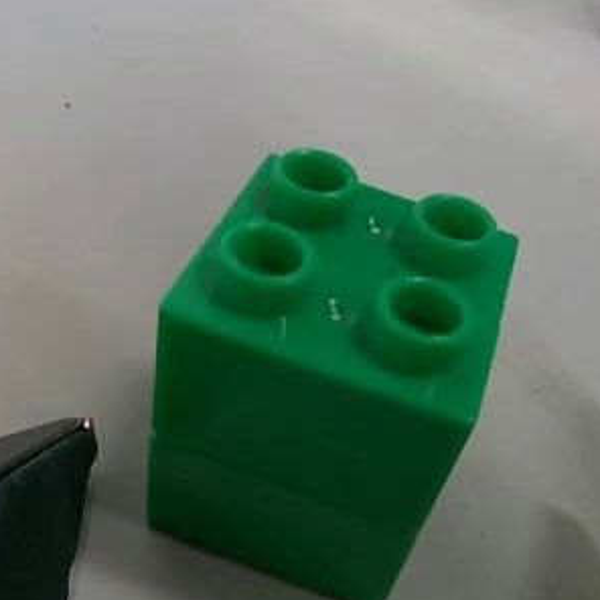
the green cube real width ... 32mm.
